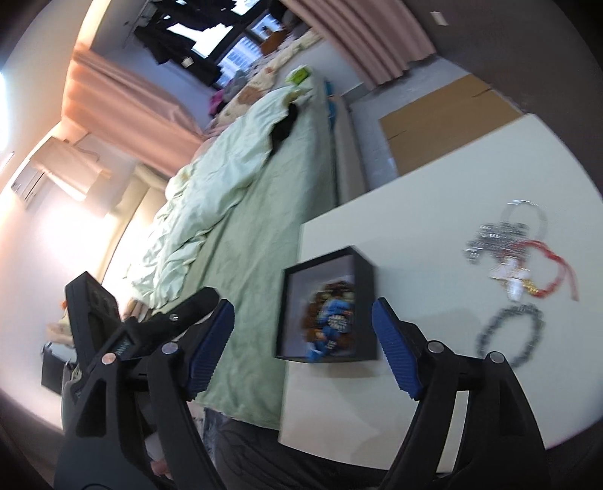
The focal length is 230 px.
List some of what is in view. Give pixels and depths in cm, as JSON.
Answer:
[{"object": "black box", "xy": [364, 302], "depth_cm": 22.2}]

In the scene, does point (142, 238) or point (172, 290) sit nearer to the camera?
point (172, 290)

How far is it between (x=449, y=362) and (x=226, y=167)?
2.831 ft

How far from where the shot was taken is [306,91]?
0.768 m

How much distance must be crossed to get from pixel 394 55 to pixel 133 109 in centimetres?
215.5

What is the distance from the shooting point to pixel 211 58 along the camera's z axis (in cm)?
192.8

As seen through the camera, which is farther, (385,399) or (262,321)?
(262,321)

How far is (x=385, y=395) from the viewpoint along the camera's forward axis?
188mm

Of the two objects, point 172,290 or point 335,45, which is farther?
point 335,45

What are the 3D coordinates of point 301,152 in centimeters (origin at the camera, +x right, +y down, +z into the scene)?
(-0.3, -25.8, 63.2)

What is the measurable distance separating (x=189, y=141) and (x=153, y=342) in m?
2.201

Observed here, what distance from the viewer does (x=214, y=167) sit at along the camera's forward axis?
1.168 meters

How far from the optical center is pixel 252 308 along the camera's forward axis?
0.421m

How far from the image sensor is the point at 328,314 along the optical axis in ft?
0.842

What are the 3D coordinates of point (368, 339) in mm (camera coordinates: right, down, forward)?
(65, 96, 208)

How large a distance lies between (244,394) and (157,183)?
255.8 centimetres

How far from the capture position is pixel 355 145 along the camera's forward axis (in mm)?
1043

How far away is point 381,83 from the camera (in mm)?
1261
